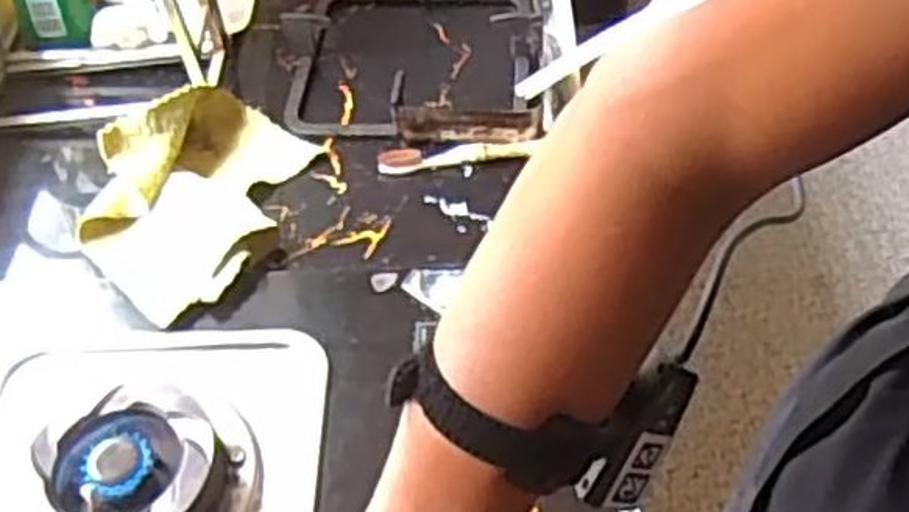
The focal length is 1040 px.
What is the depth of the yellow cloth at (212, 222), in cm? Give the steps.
Opposite edges: (263, 113), (103, 279)
Real span ≈ 17.6 cm
Apparent span = √((263 − 103)² + (279 − 113)²) = 231 px
Distance from the camera = focal length × real span / apparent span = 1040 × 17.6 / 231 = 79.2 cm
